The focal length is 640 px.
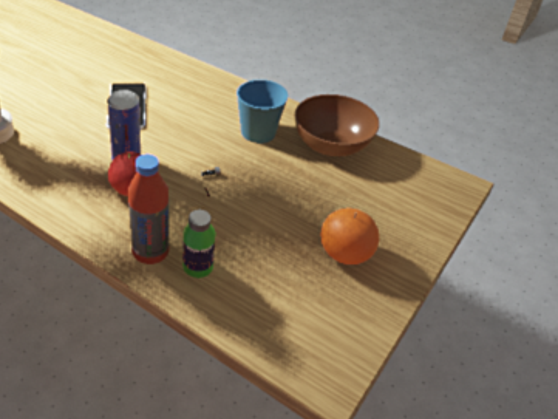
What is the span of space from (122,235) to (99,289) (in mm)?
729

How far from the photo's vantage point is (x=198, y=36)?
8.569 ft

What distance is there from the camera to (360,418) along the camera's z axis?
1.506 metres

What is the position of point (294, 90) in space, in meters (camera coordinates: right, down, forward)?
(0.054, -0.446, 2.391)

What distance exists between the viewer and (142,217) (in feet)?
2.873

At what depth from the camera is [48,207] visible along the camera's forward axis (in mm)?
1000

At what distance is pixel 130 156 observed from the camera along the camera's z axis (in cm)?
100.7

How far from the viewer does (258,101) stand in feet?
3.898

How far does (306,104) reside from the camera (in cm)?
119.2

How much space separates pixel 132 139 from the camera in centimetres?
104.4

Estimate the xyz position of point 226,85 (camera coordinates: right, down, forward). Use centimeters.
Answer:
(-10.8, -25.4, 129.6)

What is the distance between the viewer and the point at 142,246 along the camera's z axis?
919mm

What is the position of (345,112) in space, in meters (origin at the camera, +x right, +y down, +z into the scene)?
(0.120, -0.184, 1.216)
